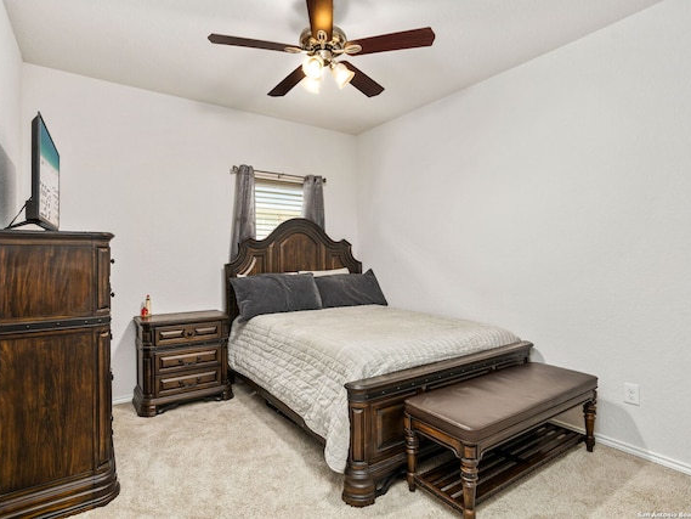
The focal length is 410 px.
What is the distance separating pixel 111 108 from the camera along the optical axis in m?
3.53

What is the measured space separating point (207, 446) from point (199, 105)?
3.01m

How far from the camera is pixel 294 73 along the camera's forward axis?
2.73m

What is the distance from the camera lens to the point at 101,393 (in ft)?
7.07

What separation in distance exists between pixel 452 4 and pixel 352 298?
264cm

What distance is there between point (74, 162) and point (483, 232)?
343cm

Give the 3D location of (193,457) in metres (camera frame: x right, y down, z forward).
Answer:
(-0.94, 1.22, 2.55)

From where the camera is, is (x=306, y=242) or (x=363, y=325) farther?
(x=306, y=242)

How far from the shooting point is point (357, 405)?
6.90 ft

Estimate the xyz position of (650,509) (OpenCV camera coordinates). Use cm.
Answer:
(150, 123, 198)

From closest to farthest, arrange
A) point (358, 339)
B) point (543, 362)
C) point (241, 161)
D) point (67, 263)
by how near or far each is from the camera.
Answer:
1. point (67, 263)
2. point (358, 339)
3. point (543, 362)
4. point (241, 161)

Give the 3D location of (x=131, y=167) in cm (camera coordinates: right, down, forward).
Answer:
(-187, -81, 363)

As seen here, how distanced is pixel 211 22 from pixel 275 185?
196 cm

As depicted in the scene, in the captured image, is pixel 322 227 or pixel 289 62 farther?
pixel 322 227

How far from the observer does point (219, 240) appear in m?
4.06

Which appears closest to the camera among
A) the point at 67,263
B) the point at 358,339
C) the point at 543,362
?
the point at 67,263

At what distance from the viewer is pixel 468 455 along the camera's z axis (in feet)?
6.07

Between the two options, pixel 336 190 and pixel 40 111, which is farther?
pixel 336 190

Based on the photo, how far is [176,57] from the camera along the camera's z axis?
3.08m

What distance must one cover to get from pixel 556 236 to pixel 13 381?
10.9 feet

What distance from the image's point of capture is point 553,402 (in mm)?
2222

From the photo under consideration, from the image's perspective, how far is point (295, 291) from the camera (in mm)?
3826

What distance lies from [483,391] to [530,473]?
1.74 ft
